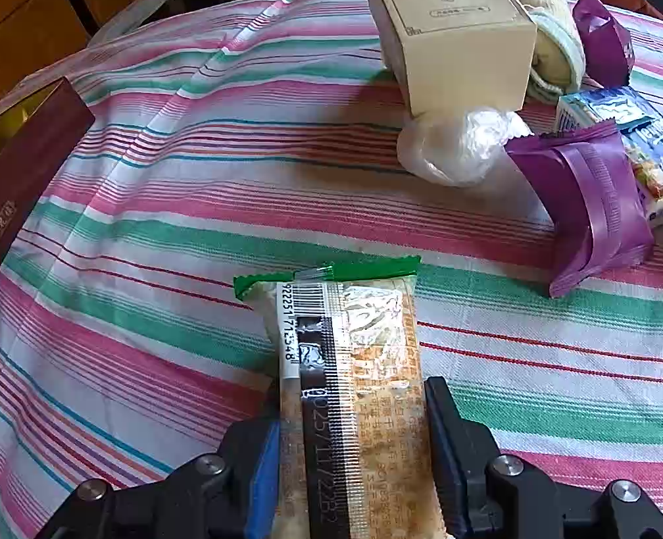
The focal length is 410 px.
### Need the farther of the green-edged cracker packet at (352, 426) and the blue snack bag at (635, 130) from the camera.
Farther: the blue snack bag

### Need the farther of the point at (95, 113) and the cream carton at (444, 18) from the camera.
Farther: the point at (95, 113)

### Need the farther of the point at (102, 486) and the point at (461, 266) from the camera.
Farther: the point at (461, 266)

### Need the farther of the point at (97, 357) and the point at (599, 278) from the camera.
Farther: the point at (97, 357)

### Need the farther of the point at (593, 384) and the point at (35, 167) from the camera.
Farther: the point at (35, 167)

